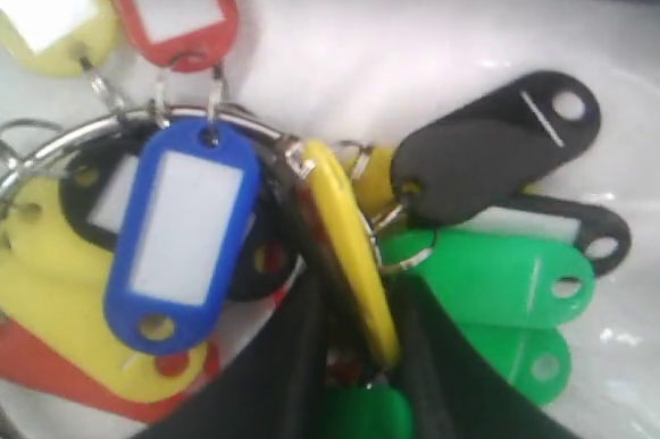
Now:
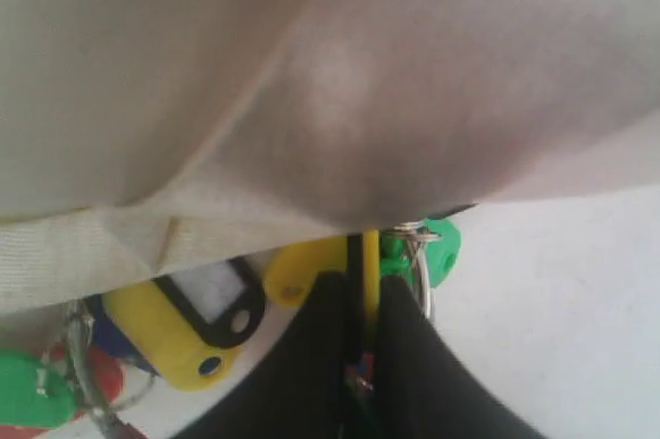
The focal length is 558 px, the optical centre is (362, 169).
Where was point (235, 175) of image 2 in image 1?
out of view
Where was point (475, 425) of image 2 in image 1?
on the gripper
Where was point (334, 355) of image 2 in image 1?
on the gripper
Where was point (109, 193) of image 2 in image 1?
out of view
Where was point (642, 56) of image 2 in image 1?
out of view
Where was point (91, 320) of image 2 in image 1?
out of view
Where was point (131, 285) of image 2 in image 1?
out of view
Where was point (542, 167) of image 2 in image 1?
out of view
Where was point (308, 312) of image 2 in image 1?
on the gripper
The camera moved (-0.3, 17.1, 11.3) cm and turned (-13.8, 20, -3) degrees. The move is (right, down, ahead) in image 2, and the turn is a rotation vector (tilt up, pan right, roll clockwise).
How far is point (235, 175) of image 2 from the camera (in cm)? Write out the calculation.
In image 1: out of view, so can't triangulate
Depth ≈ 14.6 cm
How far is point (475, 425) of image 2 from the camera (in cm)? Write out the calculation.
In image 1: it moves with the camera, so can't triangulate
Depth ≈ 6.7 cm
